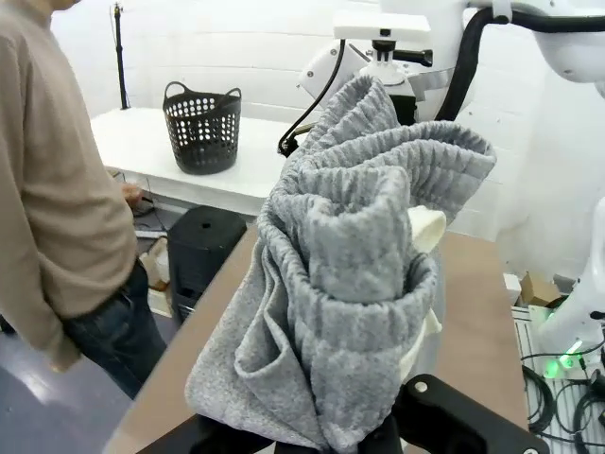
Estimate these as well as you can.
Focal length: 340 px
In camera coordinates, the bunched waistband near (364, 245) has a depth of 3.2 inches.
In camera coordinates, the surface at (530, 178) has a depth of 56.5 inches.
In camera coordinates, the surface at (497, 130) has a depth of 55.2 inches.
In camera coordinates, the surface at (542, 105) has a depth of 48.8 inches.
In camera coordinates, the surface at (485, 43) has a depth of 47.5 inches.
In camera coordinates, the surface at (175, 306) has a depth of 53.1 inches.
